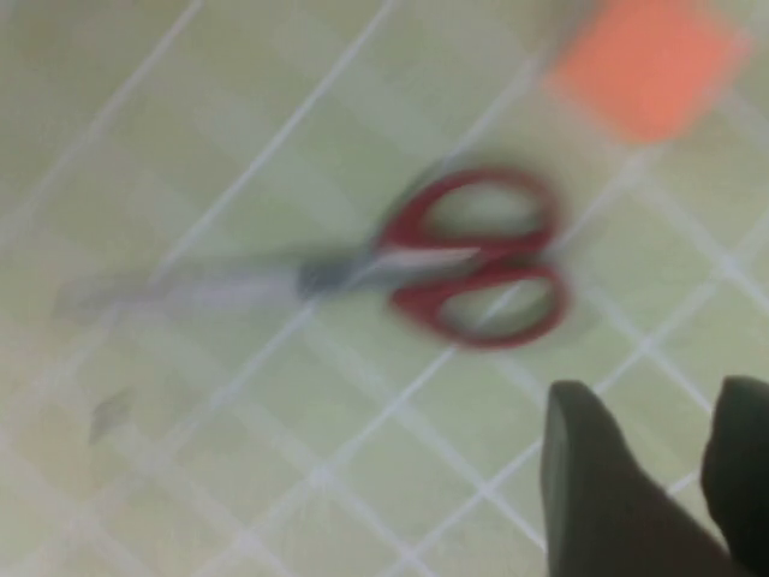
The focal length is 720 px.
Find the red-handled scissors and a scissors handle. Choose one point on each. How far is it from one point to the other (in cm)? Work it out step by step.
Red-handled scissors: at (428, 267), depth ≈ 25.2 cm
Scissors handle: at (423, 303), depth ≈ 25.1 cm
Difference across the image ≈ 1.3 cm
Depth difference = 25.2 - 25.1 = 0.1 cm
Distance = sqrt(difference across the image^2 + depth difference^2) = sqrt(1.3^2 + 0.1^2) = 1.3 cm
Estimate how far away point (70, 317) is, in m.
0.250
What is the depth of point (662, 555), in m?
0.067
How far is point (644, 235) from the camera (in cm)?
25.9
